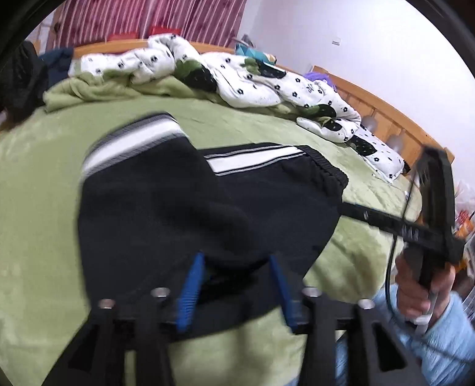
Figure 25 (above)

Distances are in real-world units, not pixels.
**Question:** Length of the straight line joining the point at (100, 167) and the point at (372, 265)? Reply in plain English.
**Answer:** Around 18.9 inches.

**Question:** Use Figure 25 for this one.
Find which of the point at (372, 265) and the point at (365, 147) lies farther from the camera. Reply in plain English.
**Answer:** The point at (365, 147) is further.

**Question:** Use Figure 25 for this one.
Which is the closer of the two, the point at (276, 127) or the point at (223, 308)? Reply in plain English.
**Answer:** the point at (223, 308)

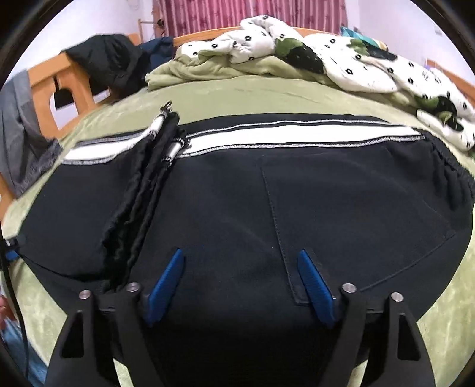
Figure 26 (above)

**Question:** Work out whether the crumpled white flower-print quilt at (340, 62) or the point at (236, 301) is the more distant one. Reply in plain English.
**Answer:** The crumpled white flower-print quilt at (340, 62) sits farther back.

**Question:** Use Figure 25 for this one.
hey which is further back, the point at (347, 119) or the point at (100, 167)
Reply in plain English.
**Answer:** The point at (347, 119) is deeper.

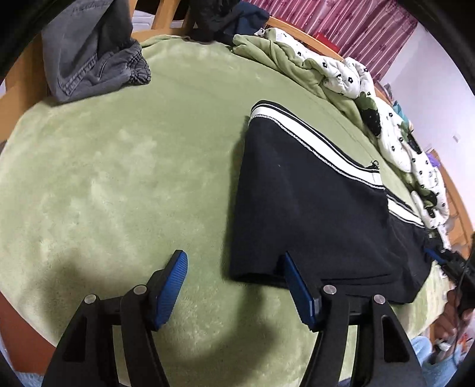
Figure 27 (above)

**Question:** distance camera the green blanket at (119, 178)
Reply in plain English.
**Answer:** I'd estimate 5.1 inches.

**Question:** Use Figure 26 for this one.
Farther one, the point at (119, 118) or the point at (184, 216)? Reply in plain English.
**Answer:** That's the point at (119, 118).

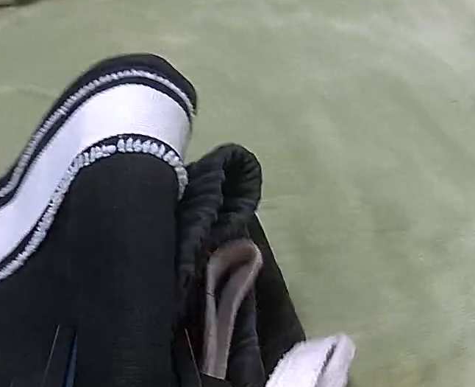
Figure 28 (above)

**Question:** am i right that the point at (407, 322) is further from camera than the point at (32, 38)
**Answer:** No

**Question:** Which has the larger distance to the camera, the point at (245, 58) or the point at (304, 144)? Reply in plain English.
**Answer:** Probably the point at (245, 58).

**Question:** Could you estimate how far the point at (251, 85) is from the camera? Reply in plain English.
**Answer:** 13.9 inches.

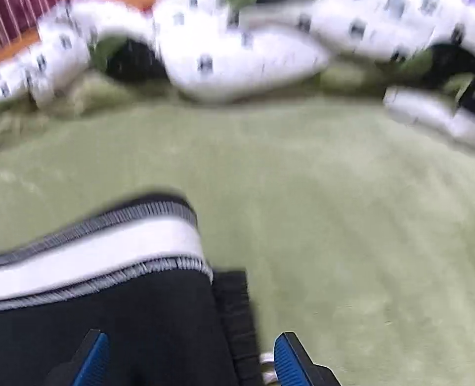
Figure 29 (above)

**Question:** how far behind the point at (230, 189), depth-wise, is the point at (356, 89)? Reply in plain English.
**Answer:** About 6.6 inches further away.

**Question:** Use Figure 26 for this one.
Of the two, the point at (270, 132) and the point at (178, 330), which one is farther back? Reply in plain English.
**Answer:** The point at (270, 132), by depth.

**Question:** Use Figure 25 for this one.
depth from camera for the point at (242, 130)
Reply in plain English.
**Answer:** Around 21.6 inches.

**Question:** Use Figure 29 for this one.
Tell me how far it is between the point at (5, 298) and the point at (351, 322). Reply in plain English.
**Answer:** Just about 9.5 inches.

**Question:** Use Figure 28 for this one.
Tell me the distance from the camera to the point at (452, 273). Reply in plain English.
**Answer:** Approximately 8.7 inches.

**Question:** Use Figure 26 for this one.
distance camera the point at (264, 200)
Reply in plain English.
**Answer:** 5.7 inches or so.

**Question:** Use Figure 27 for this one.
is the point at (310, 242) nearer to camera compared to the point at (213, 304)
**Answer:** No

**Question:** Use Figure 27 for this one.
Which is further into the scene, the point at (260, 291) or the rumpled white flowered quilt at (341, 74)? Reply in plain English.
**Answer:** Looks like the rumpled white flowered quilt at (341, 74).

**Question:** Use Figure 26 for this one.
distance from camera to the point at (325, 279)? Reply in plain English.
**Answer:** Around 3.0 inches.

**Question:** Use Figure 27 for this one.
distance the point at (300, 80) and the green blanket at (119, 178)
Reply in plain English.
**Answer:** Straight line: 30.1 inches.

